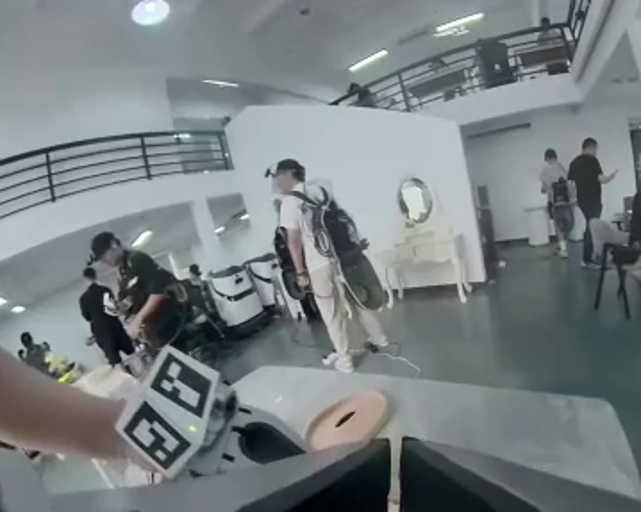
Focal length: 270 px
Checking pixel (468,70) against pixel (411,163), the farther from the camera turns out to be pixel (468,70).
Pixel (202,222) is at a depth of 4.53m.
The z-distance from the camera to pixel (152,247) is 5.80m.
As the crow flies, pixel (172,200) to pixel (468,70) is 5.20m.
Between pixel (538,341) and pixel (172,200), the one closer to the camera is pixel (538,341).
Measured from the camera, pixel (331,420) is 0.58m away.
